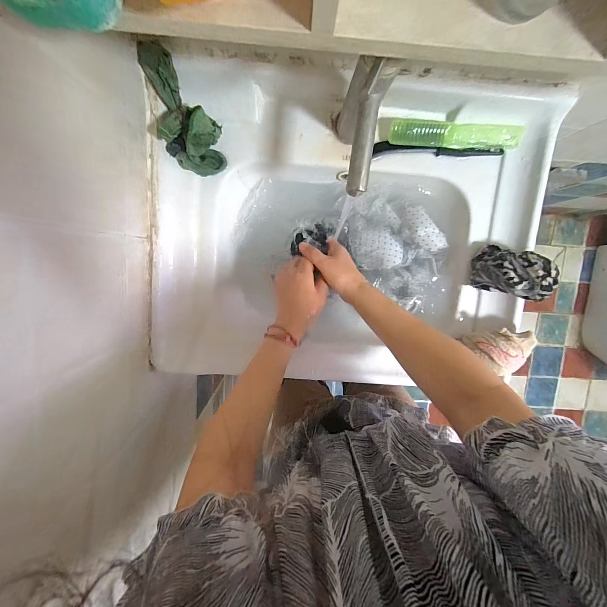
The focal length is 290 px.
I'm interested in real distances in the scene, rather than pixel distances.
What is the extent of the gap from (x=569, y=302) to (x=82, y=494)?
1.744 m

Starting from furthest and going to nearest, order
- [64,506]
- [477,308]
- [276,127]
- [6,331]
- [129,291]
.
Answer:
[477,308]
[276,127]
[129,291]
[64,506]
[6,331]

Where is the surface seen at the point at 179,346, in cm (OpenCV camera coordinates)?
(-21.1, 7.3, 49.5)

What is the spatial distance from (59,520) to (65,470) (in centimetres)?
5.1

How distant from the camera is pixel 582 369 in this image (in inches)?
53.53

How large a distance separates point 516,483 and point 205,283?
465 mm

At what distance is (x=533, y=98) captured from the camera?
420mm

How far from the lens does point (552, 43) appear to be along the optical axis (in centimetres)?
21.1

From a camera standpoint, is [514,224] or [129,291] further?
[514,224]

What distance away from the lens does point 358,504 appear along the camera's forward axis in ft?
0.813

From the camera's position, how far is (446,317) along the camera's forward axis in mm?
524

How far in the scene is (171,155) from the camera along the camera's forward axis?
44.3 centimetres

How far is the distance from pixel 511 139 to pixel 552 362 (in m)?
1.343

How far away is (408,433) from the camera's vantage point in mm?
322

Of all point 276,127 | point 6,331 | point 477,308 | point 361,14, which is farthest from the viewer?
point 477,308

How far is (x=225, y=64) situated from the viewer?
1.312 feet

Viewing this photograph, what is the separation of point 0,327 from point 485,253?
0.606 meters

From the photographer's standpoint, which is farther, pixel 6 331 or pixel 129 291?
pixel 129 291

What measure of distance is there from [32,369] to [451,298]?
57.2 centimetres

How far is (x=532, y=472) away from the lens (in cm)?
20.9

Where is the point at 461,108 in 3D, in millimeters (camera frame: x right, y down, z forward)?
(237, -292, 437)

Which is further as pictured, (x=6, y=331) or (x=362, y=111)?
(x=362, y=111)

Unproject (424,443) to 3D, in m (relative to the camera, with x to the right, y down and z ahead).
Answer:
(0.123, 0.144, 0.299)
